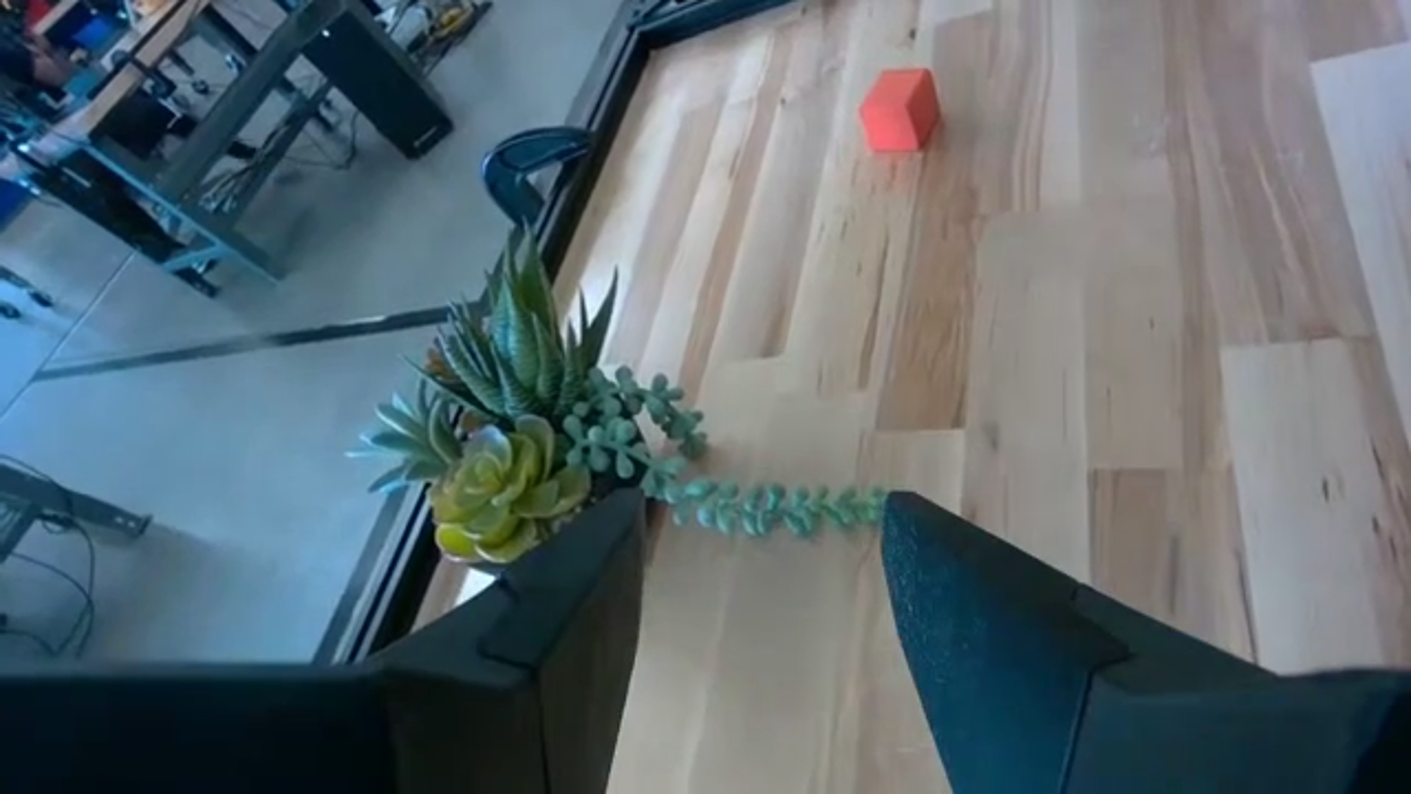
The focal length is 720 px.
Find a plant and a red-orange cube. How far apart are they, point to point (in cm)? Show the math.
Plant: pixel (497, 499), depth: about 28.0 cm
Red-orange cube: pixel (898, 106), depth: about 37.7 cm
Difference across the image: about 26.8 cm
Depth difference = 37.7 - 28.0 = 9.7 cm
Distance = sqrt(difference across the image^2 + depth difference^2) = sqrt(26.8^2 + 9.7^2) = 28.5 cm
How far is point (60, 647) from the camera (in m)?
2.339
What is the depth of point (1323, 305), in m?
0.250
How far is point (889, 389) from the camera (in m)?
0.318
